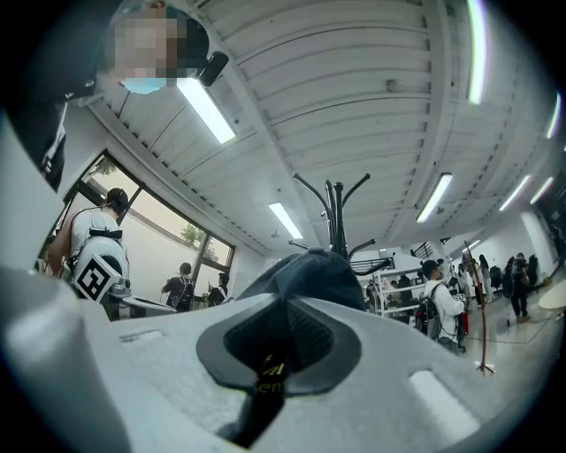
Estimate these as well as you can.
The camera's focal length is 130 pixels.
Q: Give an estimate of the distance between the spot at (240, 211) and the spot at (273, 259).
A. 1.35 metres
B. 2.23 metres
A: B
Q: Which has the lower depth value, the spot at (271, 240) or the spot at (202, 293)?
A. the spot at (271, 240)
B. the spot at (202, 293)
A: B
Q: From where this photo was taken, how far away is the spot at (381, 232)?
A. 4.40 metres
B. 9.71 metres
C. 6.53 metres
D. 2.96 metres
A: D
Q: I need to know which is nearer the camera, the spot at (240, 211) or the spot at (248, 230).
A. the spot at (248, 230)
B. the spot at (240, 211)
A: B
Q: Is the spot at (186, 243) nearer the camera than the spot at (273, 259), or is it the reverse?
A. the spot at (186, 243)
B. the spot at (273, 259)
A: A
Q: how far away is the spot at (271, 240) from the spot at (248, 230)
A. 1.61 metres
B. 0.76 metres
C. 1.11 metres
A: B
